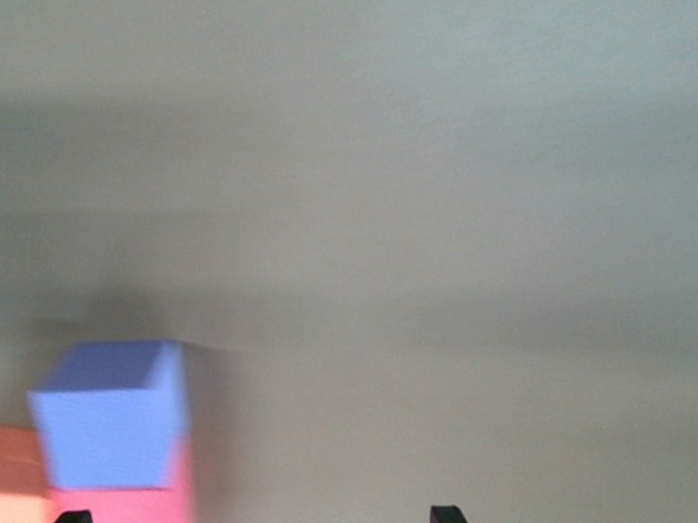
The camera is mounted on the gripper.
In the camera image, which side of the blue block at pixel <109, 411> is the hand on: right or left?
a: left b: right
b
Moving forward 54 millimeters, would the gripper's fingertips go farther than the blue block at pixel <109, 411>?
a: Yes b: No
b
